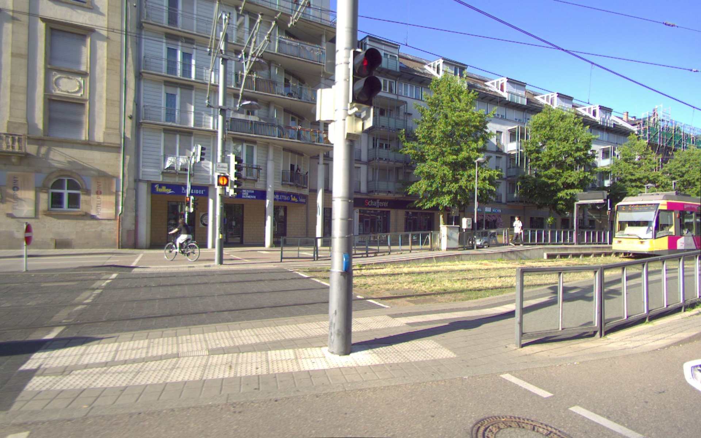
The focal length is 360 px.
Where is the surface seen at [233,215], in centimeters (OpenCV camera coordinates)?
(-919, -47, 2754)

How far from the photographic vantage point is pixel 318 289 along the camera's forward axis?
8.35 meters

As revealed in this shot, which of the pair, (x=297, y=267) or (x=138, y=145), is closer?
(x=297, y=267)

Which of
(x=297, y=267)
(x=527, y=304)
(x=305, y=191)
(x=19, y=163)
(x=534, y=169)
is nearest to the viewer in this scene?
(x=527, y=304)

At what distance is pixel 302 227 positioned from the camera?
2970 centimetres

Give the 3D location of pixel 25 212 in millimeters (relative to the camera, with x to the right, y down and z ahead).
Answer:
(-16750, -450, 18372)

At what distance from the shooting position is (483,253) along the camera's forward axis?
633 inches

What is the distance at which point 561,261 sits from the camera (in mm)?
16411

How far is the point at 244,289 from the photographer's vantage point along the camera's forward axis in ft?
26.8

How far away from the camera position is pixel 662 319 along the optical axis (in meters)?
5.73

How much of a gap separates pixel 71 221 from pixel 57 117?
5383 millimetres

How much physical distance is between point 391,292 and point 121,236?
1865 centimetres

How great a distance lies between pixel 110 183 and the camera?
790 inches

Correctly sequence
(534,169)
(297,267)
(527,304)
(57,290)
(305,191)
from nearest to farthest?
(527,304) → (57,290) → (297,267) → (305,191) → (534,169)

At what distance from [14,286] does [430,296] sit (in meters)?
9.20

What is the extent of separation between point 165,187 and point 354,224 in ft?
51.2

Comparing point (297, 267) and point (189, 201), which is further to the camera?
point (189, 201)

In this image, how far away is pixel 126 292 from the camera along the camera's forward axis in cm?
765

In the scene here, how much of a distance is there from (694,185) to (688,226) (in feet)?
131

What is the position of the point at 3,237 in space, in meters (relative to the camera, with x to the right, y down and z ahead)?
(-17.52, 0.74, 18.02)

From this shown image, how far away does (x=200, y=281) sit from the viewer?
9.13 meters

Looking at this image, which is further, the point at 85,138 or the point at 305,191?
the point at 305,191

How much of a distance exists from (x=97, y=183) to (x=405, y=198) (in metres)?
24.2
